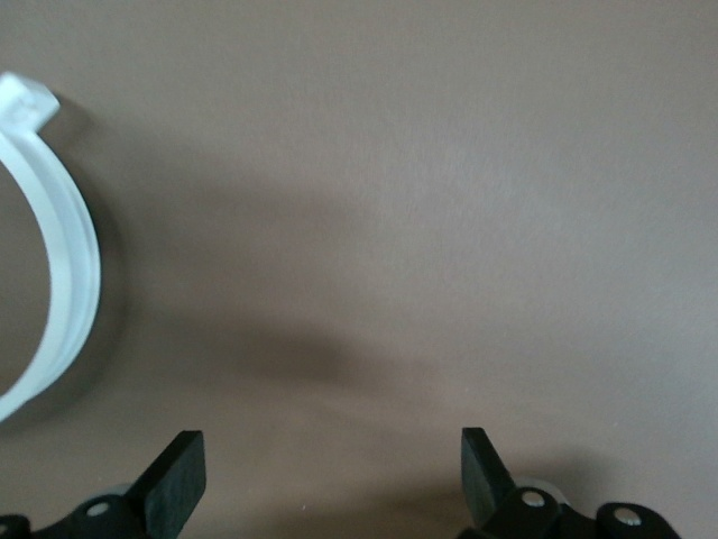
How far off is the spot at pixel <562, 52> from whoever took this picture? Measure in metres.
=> 0.197 m
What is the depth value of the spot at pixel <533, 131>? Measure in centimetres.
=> 20.2 cm
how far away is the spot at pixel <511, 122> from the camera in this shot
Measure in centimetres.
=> 20.1 cm
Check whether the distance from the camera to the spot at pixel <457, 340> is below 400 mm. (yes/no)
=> yes
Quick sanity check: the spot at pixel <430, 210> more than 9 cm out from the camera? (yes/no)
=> yes
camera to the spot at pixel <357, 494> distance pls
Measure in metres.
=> 0.230 m
